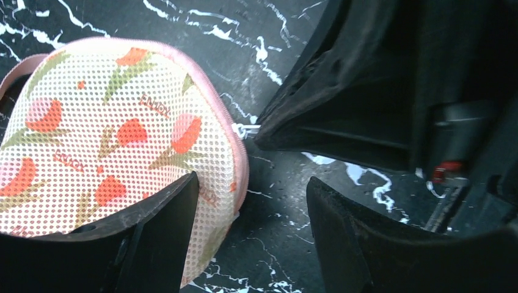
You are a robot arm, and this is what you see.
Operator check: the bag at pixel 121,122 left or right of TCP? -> The answer is left.
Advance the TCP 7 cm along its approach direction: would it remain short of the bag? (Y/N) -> N
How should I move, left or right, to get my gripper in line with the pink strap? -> Hmm, left.
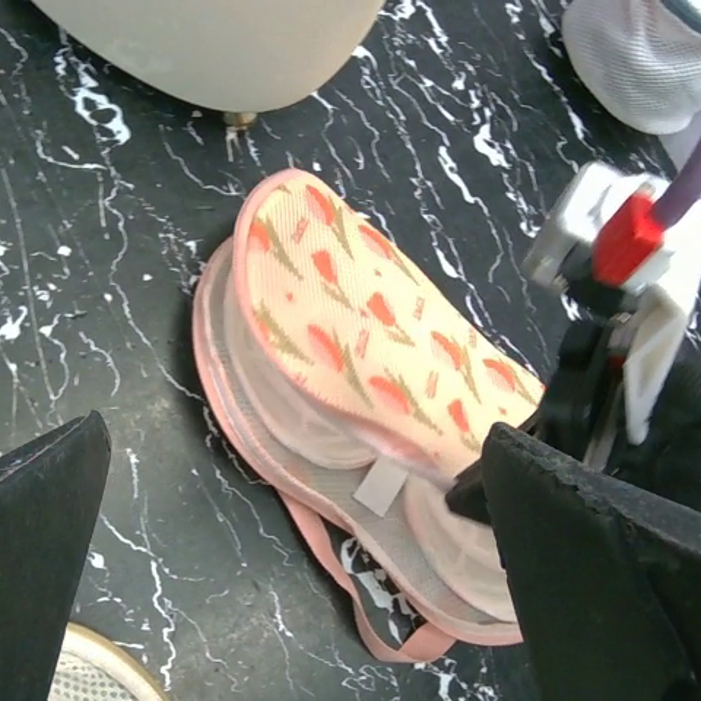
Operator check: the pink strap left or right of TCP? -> The answer is right.
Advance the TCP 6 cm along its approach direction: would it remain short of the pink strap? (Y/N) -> N
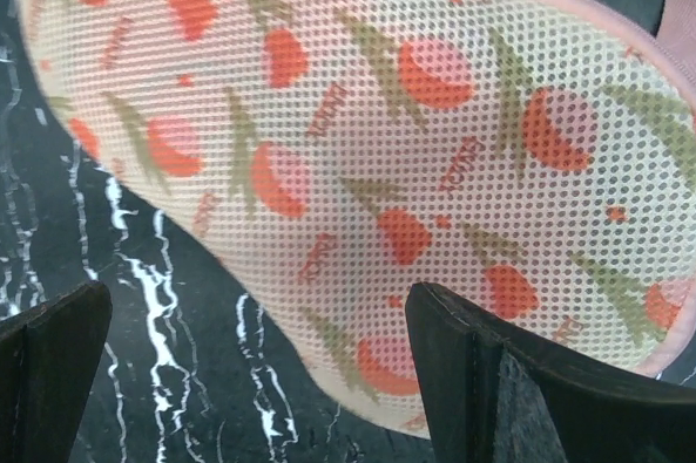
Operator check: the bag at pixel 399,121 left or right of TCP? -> The answer is right.
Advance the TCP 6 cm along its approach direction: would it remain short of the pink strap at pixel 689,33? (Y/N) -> Y
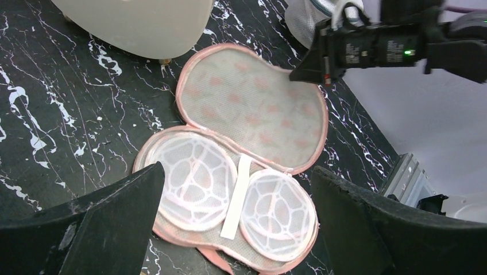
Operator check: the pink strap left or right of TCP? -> The answer is left.
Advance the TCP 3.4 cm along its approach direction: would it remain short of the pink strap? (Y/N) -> N
